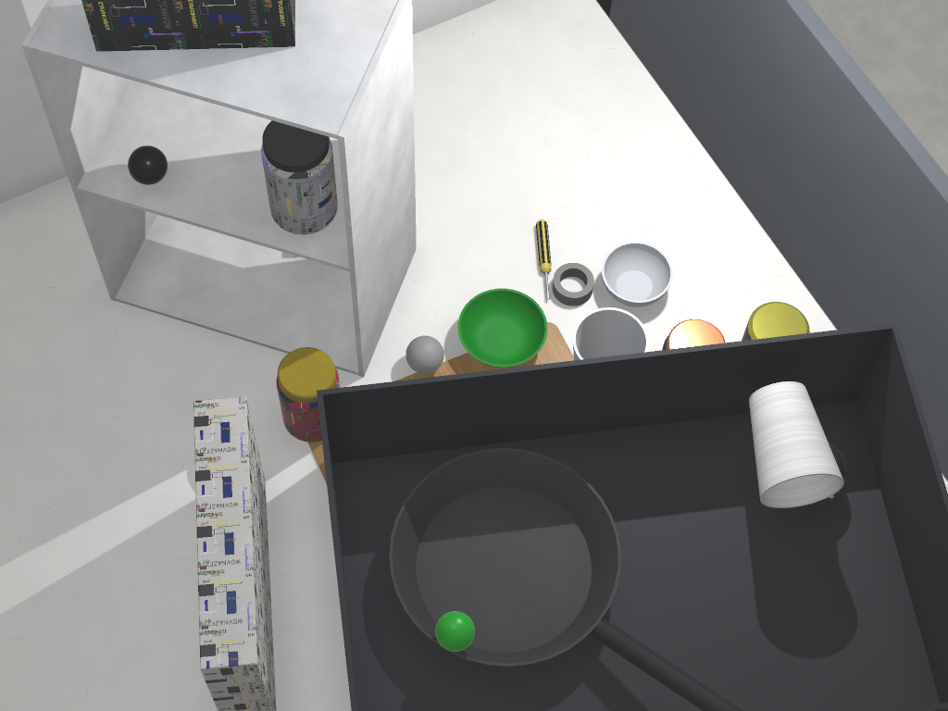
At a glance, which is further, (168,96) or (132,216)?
(132,216)

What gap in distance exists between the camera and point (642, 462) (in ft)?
5.833

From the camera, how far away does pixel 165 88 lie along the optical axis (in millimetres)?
1446

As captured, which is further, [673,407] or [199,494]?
[673,407]

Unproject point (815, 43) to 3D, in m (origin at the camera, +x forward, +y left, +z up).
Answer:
(1.811, -0.381, 0.349)

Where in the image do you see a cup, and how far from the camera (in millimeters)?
[791,448], 1629 millimeters

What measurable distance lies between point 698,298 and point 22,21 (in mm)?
808

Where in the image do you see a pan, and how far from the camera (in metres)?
(518, 564), 1.715 metres

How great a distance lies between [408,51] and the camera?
1565 mm

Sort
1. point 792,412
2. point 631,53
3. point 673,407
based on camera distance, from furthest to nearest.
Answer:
point 631,53
point 673,407
point 792,412

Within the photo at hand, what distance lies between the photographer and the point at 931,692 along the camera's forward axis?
1664mm

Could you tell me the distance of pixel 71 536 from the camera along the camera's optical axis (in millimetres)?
1728

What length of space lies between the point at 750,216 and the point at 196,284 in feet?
2.162

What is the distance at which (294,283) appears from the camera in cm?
187.3

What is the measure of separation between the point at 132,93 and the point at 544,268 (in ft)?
1.656

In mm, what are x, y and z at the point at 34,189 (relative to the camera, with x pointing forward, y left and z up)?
(1933, 523, 198)

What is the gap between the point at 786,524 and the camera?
1747 millimetres

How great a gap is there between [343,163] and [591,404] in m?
0.429

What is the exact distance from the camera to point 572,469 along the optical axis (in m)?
1.723
